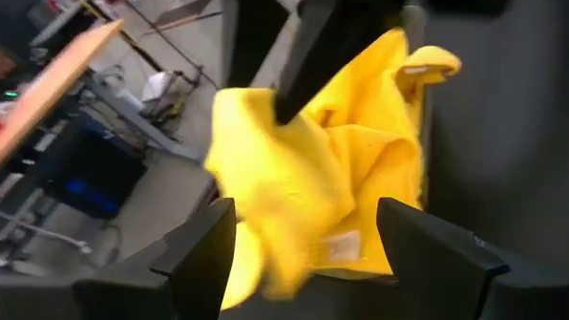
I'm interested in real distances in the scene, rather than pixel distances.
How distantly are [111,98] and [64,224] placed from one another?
1296 mm

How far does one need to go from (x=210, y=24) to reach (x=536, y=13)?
341.1cm

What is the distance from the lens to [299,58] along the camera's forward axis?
0.459 feet

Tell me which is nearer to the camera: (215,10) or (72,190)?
(72,190)

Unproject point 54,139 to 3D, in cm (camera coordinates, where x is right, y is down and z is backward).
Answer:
(-153.6, -13.4, -202.4)

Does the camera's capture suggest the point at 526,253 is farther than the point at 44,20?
No

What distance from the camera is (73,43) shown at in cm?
192.5

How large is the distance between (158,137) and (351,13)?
6.929 feet

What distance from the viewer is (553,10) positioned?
34.8 cm

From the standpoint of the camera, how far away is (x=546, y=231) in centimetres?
23.5

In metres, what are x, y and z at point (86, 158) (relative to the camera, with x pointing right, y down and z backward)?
(-1.305, -0.013, -2.001)

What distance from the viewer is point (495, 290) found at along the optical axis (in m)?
0.057

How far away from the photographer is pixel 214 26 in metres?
3.221

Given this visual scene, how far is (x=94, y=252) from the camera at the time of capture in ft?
6.575

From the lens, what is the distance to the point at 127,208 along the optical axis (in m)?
2.122

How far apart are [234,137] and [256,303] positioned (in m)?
0.240

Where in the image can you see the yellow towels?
[325, 179]

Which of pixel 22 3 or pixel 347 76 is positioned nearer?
pixel 347 76
